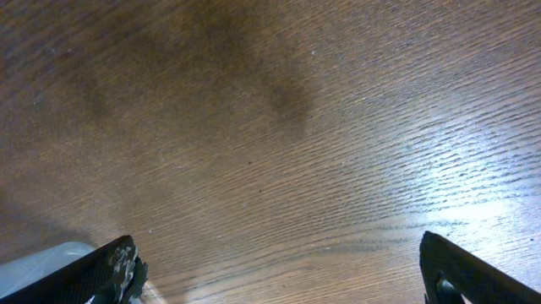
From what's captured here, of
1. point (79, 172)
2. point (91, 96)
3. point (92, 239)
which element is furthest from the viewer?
point (92, 239)

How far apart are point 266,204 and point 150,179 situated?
71mm

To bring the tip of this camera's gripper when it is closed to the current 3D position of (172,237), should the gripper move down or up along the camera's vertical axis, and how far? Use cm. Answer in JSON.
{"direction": "down", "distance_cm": 2.2}

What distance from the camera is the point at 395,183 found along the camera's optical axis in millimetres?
151

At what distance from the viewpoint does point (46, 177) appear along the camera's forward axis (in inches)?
6.73

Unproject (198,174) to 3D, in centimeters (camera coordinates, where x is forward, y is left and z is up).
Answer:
(16.0, 4.1, -1.4)

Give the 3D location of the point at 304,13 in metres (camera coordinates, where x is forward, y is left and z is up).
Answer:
(0.123, -0.016, 0.062)

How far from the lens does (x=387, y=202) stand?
0.156 m

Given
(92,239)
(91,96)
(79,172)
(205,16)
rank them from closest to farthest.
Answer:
(205,16)
(91,96)
(79,172)
(92,239)

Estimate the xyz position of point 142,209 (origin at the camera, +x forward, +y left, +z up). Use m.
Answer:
(0.174, 0.080, -0.037)

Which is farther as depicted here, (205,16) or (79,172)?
(79,172)

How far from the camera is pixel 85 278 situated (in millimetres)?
66

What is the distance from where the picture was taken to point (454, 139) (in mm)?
139

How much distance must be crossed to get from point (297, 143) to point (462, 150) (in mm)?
85

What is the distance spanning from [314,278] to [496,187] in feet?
0.390

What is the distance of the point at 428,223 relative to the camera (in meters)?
0.159

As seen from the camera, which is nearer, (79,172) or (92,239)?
(79,172)

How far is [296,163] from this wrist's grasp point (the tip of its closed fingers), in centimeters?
6.5

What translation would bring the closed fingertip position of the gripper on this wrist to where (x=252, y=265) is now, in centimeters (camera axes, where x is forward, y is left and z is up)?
(8.9, 1.0, -4.2)

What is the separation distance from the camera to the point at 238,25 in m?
0.127

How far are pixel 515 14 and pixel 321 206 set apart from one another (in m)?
0.125

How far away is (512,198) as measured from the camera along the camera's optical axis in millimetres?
148

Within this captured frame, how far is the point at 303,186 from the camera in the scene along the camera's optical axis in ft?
0.514

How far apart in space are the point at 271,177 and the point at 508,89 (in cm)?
12.3

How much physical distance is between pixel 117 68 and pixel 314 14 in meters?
0.101

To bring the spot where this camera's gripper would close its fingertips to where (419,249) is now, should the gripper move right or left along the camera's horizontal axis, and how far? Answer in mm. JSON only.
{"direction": "right", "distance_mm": 49}

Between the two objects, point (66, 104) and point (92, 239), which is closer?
point (66, 104)
